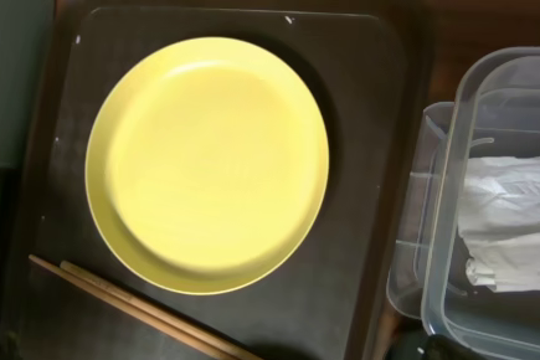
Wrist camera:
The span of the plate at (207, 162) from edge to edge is 18.8cm.
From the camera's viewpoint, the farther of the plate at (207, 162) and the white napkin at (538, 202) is the plate.
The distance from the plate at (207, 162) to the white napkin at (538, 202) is 21.1cm.
